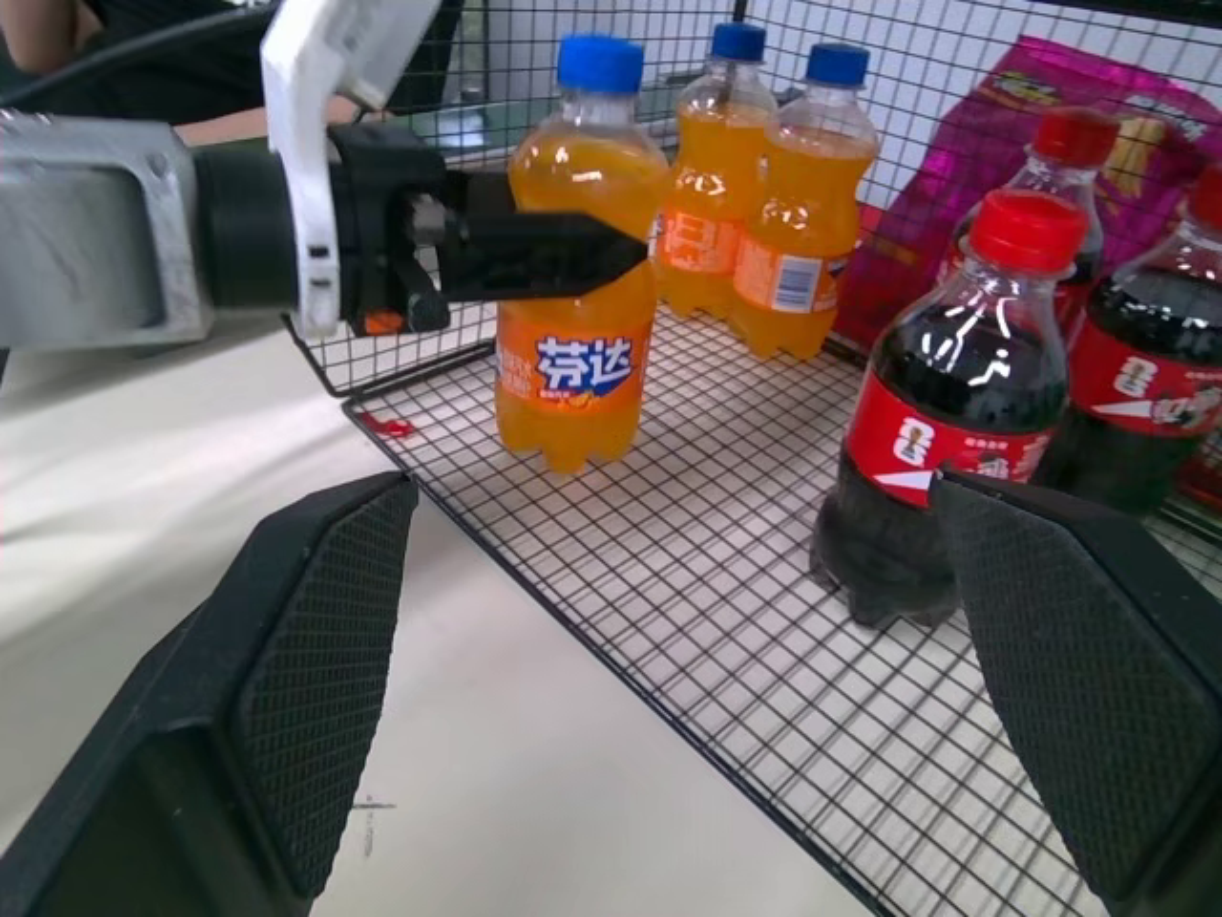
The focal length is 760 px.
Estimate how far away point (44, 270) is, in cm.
17.4
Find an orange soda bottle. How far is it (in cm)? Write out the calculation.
Position in the image: (821, 148)
Opposite edges: (772, 353), (844, 46)
Apparent size = √((844 - 772)² + (353 - 46)²) = 315 px
Physical size ≈ 15.4 cm
Depth = focal length · physical size / apparent size = 760 · 15.4 / 315 = 37.2 cm
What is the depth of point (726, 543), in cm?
31.5
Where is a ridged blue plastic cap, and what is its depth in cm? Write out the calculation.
Position in the image: (596, 62)
Opposite edges: (558, 63), (642, 63)
Apparent size = 642 - 558 = 84 px
Physical size ≈ 2.9 cm
Depth = focal length · physical size / apparent size = 760 · 2.9 / 84 = 26.2 cm
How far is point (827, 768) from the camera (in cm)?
23.8
